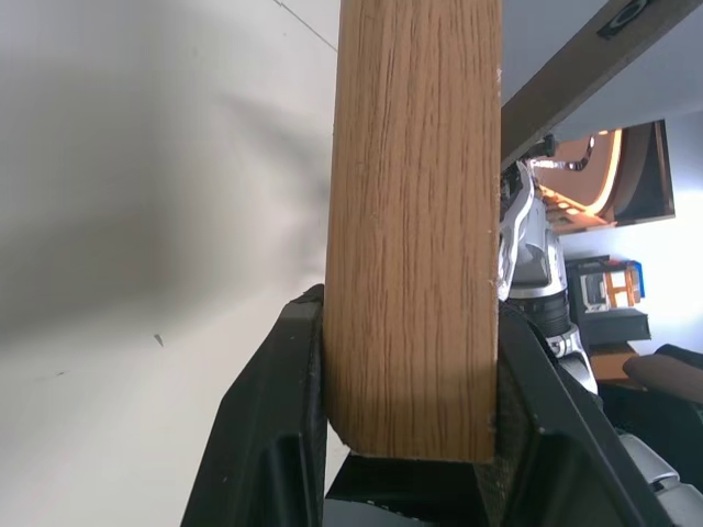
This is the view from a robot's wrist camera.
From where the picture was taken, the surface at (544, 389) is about 6.2 centimeters away.
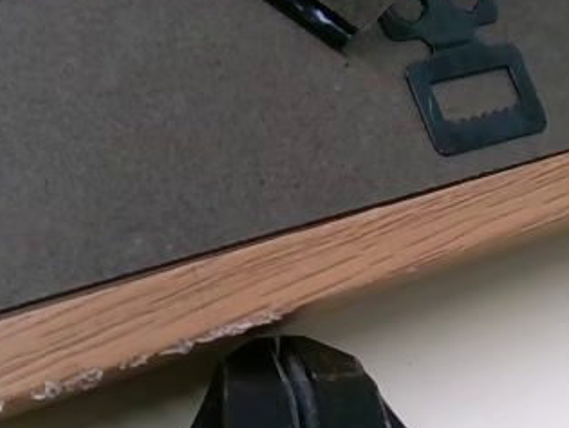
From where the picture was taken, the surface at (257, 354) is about 7.6 centimeters away.
